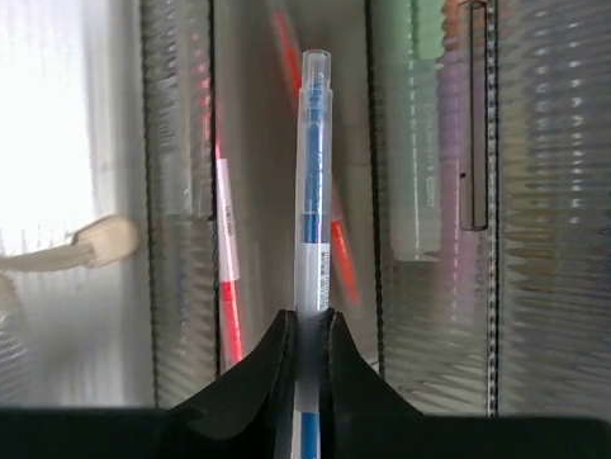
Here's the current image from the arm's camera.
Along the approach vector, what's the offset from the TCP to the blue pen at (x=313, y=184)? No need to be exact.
About 3 centimetres along the axis.

